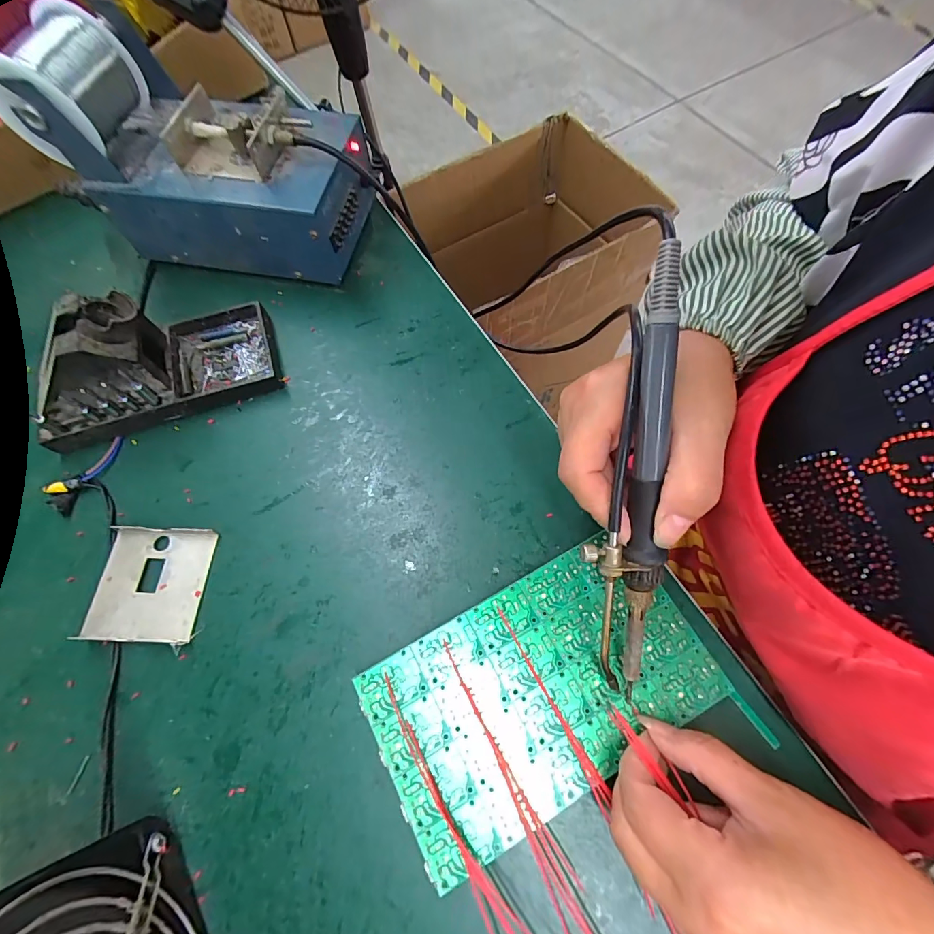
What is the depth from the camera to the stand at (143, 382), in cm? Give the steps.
Edges: (37, 398), (273, 327)
True size across the view ~ 17.3 cm
Apparent size = sqrt((273 - 37)**2 + (398 - 327)**2) = 246 px
Focal length ~ 430 px
Depth = focal length * true size / apparent size = 430 * 17.3 / 246 = 30.2 cm
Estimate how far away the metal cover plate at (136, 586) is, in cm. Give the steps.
Edges: (73, 637), (218, 535)
True size across the view ~ 11.1 cm
Apparent size = sqrt((218 - 73)**2 + (637 - 535)**2) = 177 px
Depth = focal length * true size / apparent size = 430 * 11.1 / 177 = 27.0 cm
